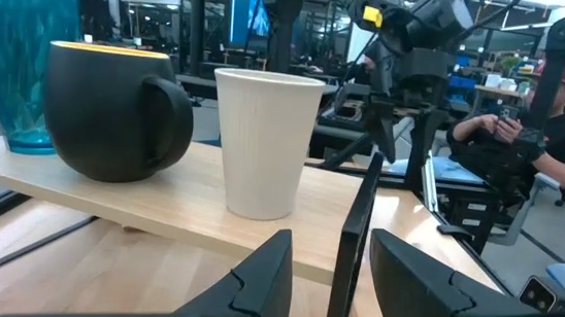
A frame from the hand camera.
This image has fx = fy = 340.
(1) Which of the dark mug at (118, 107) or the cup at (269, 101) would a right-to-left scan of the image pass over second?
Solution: The dark mug
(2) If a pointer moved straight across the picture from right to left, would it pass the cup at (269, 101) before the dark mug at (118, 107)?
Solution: Yes
